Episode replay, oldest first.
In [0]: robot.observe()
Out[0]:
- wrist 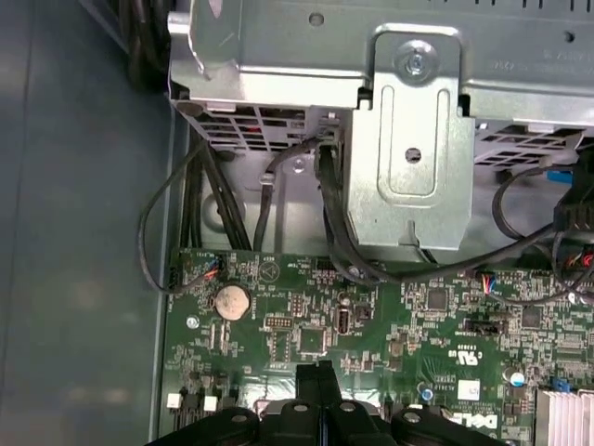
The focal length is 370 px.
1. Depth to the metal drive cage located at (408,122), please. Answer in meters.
around 0.142 meters
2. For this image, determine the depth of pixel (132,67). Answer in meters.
around 0.156 meters
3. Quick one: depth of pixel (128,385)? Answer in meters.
around 0.181 meters
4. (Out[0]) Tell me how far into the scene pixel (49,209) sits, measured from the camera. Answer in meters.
around 0.115 meters
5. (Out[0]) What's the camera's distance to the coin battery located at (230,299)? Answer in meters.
around 0.216 meters
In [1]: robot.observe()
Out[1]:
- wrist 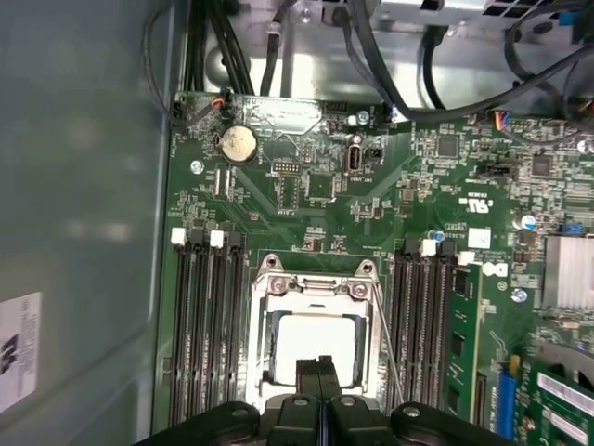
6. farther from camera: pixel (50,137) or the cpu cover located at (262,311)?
the cpu cover located at (262,311)
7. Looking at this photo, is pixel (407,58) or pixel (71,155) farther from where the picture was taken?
pixel (407,58)
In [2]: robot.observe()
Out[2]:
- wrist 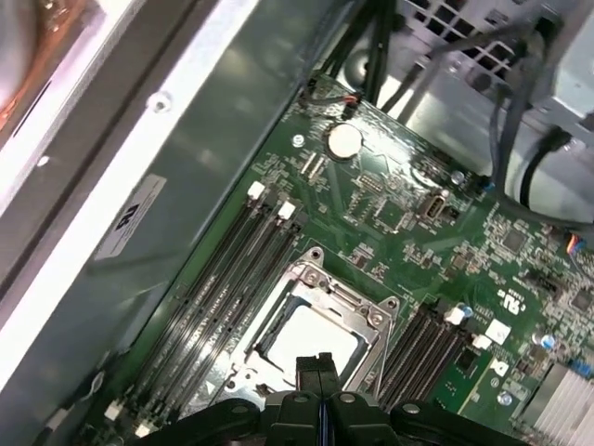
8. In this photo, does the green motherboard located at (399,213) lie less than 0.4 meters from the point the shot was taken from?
yes
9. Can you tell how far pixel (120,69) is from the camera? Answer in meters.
around 0.072 meters
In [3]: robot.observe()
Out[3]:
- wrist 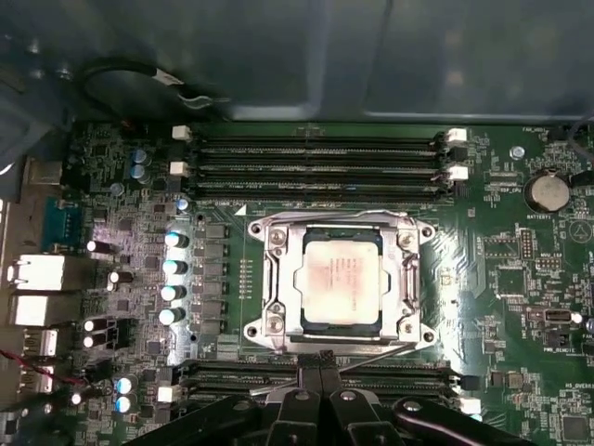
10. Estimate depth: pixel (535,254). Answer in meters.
around 0.199 meters
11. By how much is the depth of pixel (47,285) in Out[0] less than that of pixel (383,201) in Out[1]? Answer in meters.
0.100 meters
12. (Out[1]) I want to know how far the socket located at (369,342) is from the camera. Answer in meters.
around 0.212 meters
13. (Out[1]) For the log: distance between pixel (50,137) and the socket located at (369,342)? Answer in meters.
around 0.181 meters
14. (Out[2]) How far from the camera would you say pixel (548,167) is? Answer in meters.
around 0.242 meters
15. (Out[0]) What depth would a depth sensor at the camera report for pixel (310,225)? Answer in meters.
around 0.237 meters
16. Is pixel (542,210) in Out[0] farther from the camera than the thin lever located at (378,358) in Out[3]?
yes
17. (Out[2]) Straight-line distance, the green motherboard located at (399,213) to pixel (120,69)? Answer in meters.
around 0.184 meters
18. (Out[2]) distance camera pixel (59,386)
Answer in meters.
around 0.152 meters
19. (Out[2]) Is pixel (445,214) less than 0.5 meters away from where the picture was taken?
yes
